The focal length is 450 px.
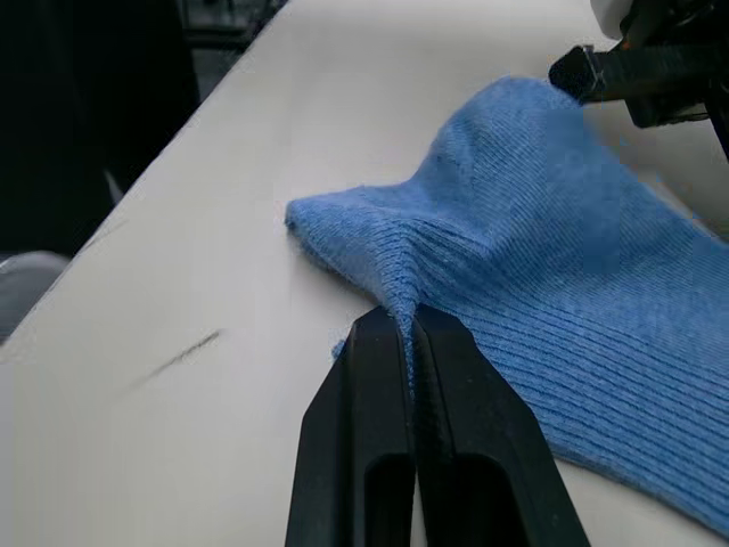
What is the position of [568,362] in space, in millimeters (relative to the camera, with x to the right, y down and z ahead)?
(46, 21, 99)

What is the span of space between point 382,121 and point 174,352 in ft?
0.356

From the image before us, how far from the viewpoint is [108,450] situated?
0.291 ft

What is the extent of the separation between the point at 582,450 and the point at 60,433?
0.106 metres

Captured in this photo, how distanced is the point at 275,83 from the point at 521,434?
162 millimetres

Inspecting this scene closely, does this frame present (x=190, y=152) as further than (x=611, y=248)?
Yes

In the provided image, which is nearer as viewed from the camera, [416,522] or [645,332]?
[416,522]

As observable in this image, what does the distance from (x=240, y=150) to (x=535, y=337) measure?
0.109 m

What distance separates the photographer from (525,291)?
0.357 ft

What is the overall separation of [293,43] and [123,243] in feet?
0.421

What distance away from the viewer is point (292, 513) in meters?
0.055

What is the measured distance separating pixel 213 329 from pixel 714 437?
11.2 cm

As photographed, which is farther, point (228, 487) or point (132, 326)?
point (132, 326)

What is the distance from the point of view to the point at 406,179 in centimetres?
14.6

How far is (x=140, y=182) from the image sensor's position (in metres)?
0.138

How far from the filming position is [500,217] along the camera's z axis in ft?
0.352

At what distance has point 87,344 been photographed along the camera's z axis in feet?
0.337

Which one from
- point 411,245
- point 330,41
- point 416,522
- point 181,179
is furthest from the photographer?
point 330,41

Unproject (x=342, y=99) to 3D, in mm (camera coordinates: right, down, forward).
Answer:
(-8, -66, 172)

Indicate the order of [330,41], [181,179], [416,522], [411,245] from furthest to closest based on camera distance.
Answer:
[330,41]
[181,179]
[411,245]
[416,522]

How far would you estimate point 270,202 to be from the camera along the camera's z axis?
0.134 metres

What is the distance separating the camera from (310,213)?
0.117 m

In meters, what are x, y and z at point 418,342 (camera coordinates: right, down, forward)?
(0.010, 0.013, 0.082)
